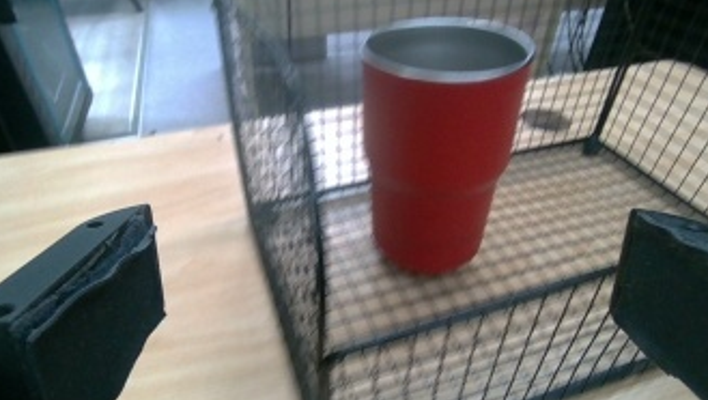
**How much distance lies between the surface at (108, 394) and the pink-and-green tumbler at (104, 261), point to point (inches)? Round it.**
There isn't a pink-and-green tumbler in this view.

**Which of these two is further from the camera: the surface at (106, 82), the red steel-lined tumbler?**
Looks like the surface at (106, 82).

